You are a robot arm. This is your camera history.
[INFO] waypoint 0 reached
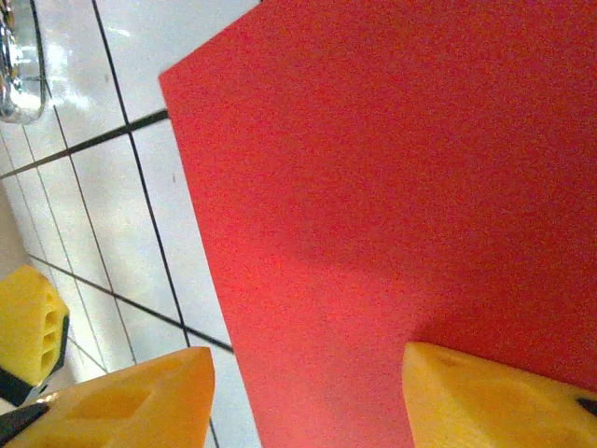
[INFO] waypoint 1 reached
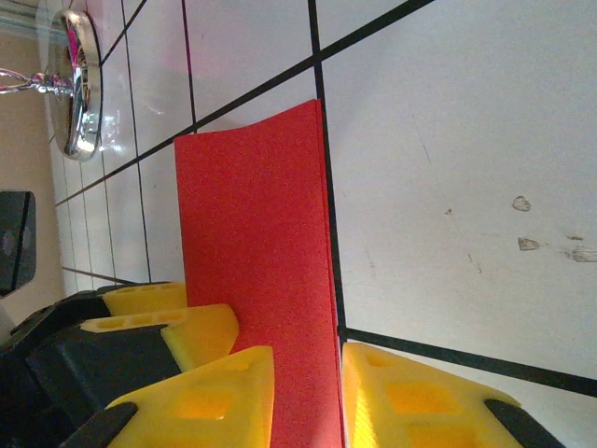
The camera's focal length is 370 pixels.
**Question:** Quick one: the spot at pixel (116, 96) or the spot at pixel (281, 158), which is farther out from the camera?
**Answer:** The spot at pixel (116, 96).

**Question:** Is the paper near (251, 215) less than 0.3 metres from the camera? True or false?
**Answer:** true

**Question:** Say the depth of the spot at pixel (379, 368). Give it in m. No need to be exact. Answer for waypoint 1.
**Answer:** The camera is 0.07 metres from the spot at pixel (379, 368).

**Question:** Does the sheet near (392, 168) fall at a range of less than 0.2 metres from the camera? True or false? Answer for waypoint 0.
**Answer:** true

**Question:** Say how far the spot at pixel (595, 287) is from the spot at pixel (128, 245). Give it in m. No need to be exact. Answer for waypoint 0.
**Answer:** approx 0.21 metres

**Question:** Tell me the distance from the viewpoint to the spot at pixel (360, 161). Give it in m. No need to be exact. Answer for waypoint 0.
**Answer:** Roughly 0.09 metres.

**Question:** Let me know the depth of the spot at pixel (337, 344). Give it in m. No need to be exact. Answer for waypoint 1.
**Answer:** Looks like 0.14 metres.

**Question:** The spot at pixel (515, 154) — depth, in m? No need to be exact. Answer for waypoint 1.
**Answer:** It's roughly 0.09 metres from the lens.

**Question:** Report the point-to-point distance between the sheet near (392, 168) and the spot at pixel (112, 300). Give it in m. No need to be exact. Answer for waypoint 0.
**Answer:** Close to 0.25 metres.

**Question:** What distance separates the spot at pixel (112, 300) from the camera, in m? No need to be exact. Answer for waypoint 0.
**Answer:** I'd say 0.27 metres.

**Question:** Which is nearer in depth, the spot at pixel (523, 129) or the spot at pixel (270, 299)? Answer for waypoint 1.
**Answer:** The spot at pixel (523, 129) is in front.

